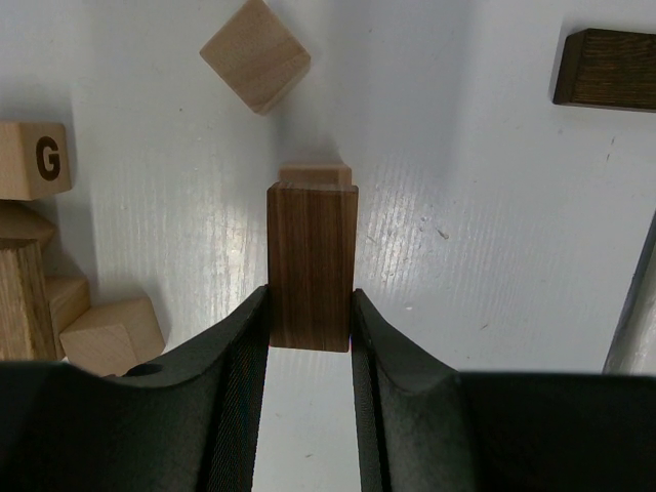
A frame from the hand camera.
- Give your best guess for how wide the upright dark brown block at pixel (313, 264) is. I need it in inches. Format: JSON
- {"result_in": 1.1}
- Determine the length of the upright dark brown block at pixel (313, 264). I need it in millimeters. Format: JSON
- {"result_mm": 59}
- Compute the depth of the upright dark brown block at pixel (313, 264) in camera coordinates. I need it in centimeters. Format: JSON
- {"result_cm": 13.5}
